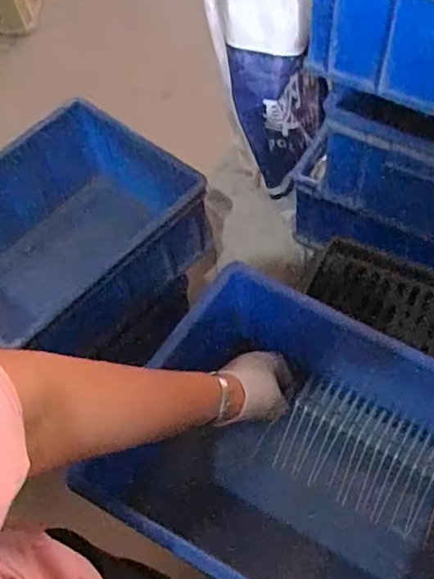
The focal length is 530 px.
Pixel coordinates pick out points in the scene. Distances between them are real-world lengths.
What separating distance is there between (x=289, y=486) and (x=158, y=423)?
0.230m

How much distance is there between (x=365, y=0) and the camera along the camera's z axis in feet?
2.256

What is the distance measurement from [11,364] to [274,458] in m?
0.354

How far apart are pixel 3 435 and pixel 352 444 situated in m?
0.457

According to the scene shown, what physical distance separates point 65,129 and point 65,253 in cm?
20.4

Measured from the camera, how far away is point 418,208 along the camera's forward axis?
31.10 inches

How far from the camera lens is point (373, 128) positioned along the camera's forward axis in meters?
0.787

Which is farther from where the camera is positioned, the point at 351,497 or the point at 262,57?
the point at 262,57

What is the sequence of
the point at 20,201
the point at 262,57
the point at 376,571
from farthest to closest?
1. the point at 20,201
2. the point at 262,57
3. the point at 376,571

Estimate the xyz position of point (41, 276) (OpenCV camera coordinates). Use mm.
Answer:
(-308, -4, 1045)

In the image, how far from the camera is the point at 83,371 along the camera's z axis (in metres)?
0.409

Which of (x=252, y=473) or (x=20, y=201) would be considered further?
(x=20, y=201)

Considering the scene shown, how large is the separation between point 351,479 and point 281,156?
57.6 cm

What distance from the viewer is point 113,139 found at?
977mm

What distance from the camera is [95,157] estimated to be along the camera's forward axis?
0.988 meters

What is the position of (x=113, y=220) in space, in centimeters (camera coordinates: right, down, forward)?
(-17.4, -10.2, 103.0)

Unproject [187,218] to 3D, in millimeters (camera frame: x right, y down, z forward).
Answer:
(-43, -109, 1011)

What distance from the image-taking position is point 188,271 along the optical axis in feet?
3.372

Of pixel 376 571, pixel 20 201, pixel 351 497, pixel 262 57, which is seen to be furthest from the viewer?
pixel 20 201

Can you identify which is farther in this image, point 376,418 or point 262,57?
point 262,57

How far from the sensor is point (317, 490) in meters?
0.593

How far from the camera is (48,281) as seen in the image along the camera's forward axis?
105.0 centimetres

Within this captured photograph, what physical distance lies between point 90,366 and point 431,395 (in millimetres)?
435
